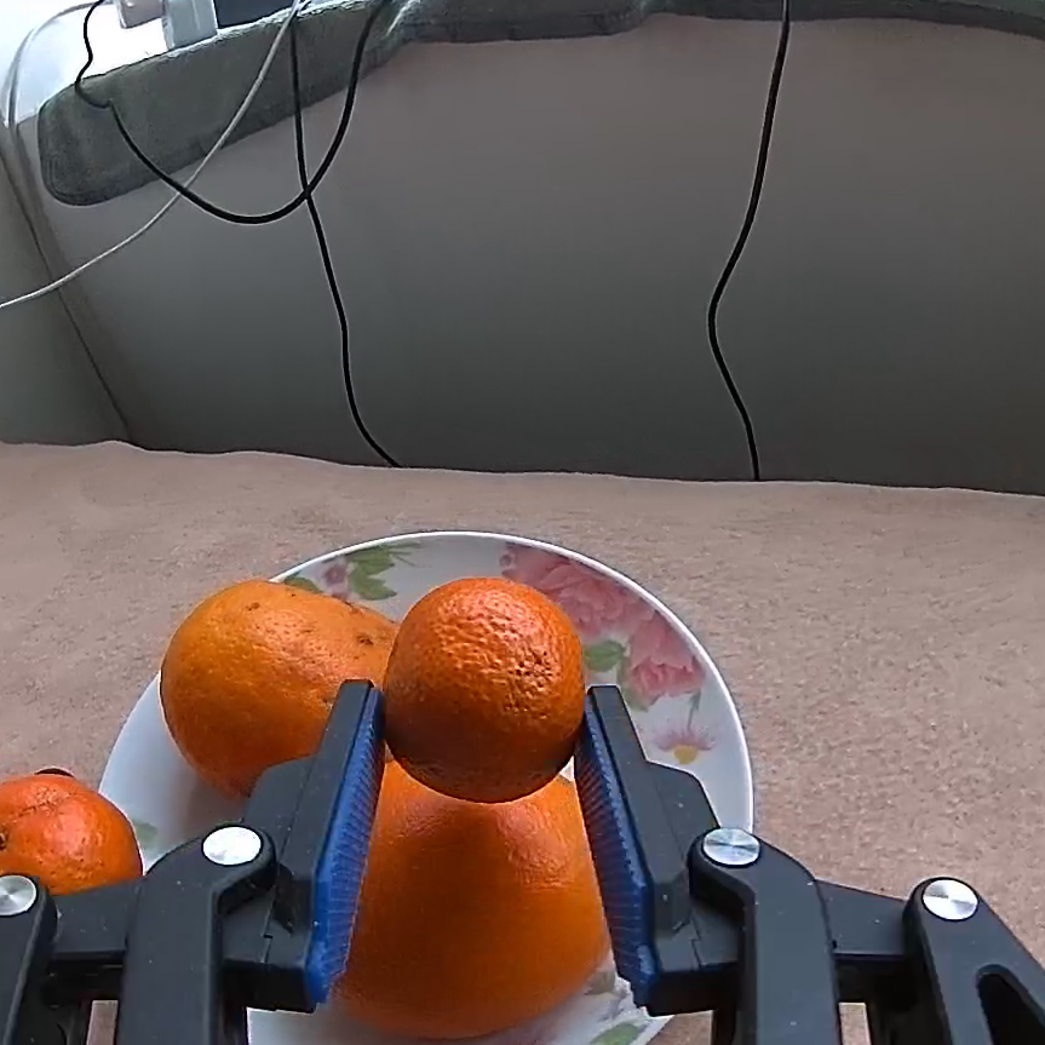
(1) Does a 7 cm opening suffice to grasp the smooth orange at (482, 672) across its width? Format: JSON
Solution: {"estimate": true}
